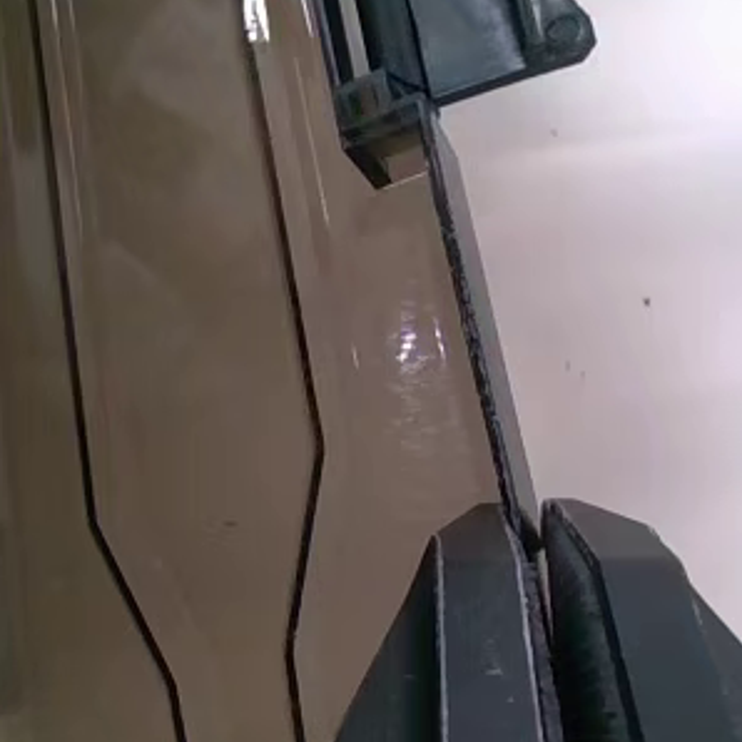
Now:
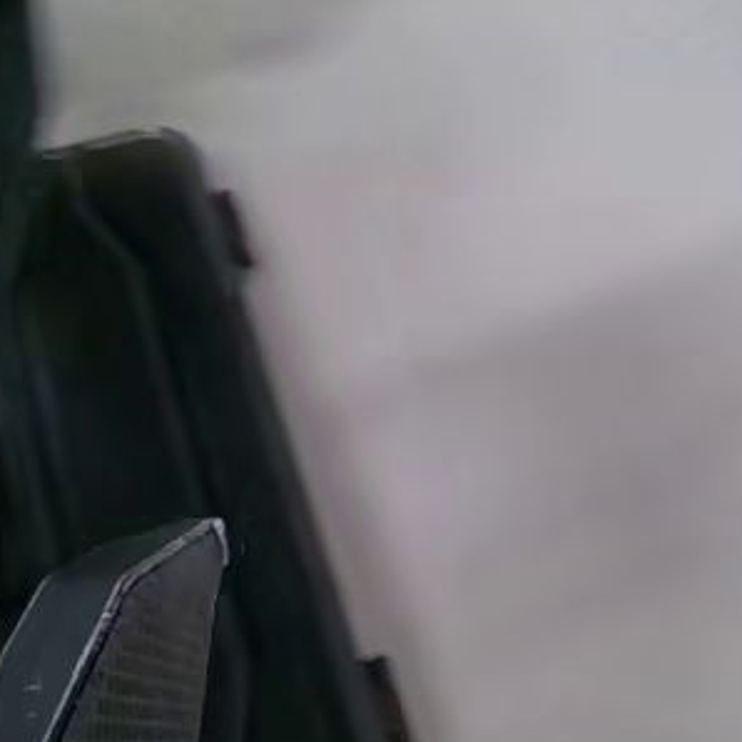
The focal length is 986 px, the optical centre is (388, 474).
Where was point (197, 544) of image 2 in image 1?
on the gripper
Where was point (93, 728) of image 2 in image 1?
on the gripper
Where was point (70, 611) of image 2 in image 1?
on the gripper
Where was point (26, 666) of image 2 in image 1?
on the gripper
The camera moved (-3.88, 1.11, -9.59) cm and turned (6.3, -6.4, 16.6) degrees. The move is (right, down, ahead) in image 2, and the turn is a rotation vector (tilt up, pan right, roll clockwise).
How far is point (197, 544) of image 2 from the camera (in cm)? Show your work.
Match in image 1: it moves with the camera, so can't triangulate
Depth ≈ 9.2 cm
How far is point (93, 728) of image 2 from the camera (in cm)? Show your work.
Match in image 1: it moves with the camera, so can't triangulate
Depth ≈ 6.7 cm
